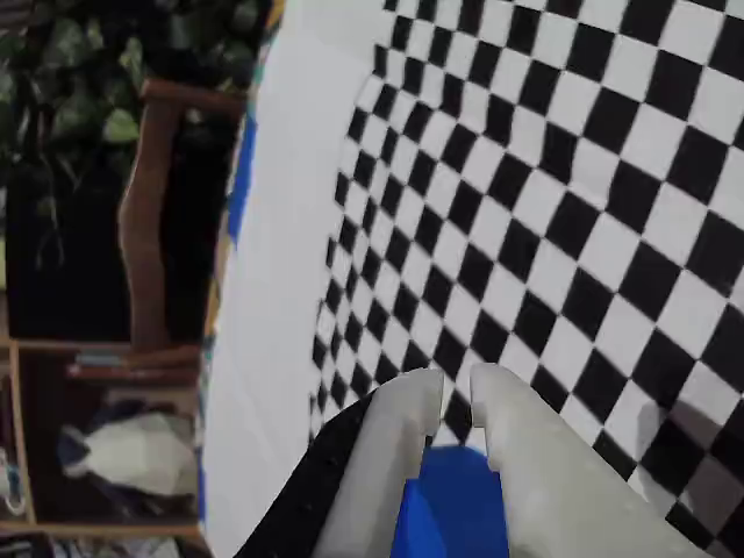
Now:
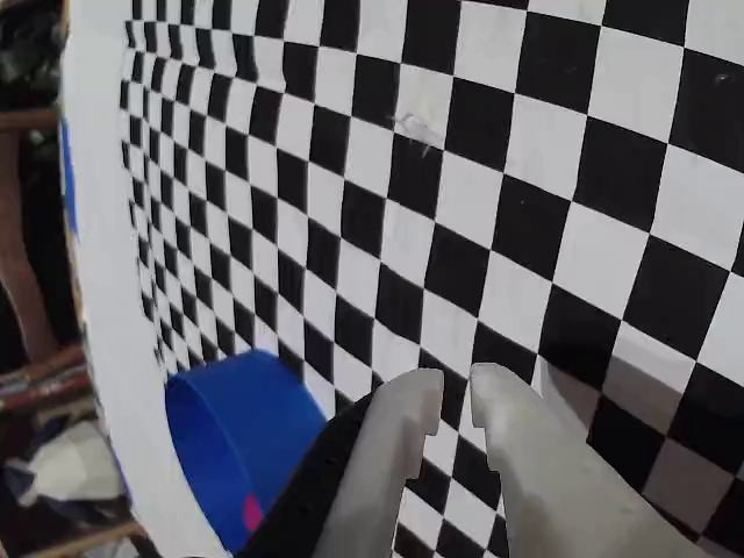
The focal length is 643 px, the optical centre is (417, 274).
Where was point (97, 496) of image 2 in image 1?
[149, 490]
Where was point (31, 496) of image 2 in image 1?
[80, 470]
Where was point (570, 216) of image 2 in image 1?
out of view
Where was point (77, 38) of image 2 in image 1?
[292, 35]
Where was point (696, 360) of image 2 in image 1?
out of view
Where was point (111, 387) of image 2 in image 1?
[227, 405]
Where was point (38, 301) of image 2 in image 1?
[159, 290]
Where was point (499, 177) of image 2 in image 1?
out of view
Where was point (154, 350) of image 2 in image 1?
[314, 394]
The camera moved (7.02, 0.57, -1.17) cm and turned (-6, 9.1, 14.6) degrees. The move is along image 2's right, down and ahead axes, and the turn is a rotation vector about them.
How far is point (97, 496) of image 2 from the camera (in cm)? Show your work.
Same point in image 1: (149, 490)
Lens distortion: too large to triangulate
Estimated depth ≈ 122.5 cm
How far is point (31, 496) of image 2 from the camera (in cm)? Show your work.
Same point in image 1: (80, 470)
Lens distortion: too large to triangulate
Estimated depth ≈ 110.8 cm
